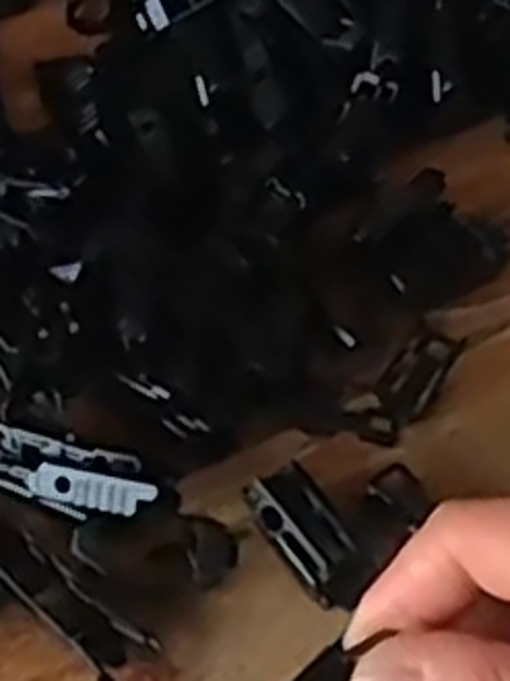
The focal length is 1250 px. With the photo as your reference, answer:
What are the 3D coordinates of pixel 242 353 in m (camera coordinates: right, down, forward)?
(-0.004, 0.004, 0.436)

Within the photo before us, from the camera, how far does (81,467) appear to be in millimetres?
402

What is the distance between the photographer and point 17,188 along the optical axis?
450mm

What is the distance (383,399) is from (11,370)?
13.1 centimetres

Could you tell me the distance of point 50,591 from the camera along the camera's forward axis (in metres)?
0.399

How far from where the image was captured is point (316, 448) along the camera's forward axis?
1.458ft

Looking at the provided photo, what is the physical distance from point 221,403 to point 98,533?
6.0 cm

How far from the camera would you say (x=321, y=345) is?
1.494 ft

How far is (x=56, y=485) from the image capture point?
0.404m

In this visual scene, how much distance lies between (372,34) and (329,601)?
0.228 metres

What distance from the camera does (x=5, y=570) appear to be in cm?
39.8

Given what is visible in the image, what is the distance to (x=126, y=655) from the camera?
0.396m

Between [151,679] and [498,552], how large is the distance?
0.504 feet

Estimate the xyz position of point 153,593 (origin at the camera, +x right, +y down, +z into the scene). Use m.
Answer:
(-0.032, 0.078, 0.405)

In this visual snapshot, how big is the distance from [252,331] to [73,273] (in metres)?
0.069

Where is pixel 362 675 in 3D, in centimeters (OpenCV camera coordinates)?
(2.3, 7.2, 28.5)

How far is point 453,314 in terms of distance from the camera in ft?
1.572

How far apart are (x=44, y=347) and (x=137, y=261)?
4.4 cm
